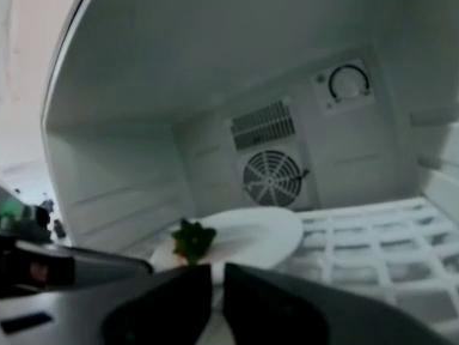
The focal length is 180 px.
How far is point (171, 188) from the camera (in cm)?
31.4
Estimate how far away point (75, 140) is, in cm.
20.2
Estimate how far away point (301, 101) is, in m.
0.197
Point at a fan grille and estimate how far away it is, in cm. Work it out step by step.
Pixel: (271, 173)
Endpoints: (243, 178), (301, 178)
Size in pixels = 301 - 243 = 58 px
Actual size ~ 8.1 cm
Distance from the camera = focal length * actual size / size in pixels = 180 * 8.1 / 58 = 25.1 cm
